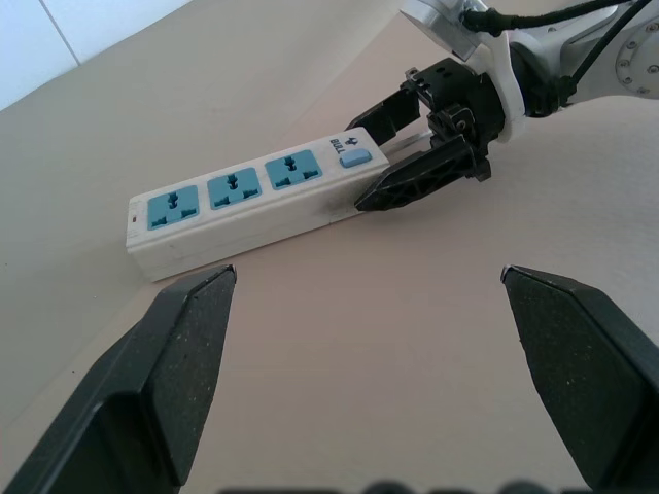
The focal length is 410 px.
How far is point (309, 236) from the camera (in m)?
0.277
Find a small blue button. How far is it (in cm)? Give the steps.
Position in the image: (351, 159)
Endpoints: (340, 162), (368, 153)
Size in pixels = sqrt((368 - 340)^2 + (162 - 153)^2) = 29 px
Physical size: about 2.0 cm
Distance = focal length * physical size / size in pixels = 410 * 2.0 / 29 = 28.3 cm
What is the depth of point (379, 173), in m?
0.267
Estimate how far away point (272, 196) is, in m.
0.262
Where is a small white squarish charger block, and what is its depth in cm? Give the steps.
Position in the image: (191, 223)
Endpoints: (126, 244), (388, 162)
Size in pixels = sqrt((388 - 126)^2 + (244 - 162)^2) = 275 px
Physical size: about 17.3 cm
Distance = focal length * physical size / size in pixels = 410 * 17.3 / 275 = 25.8 cm
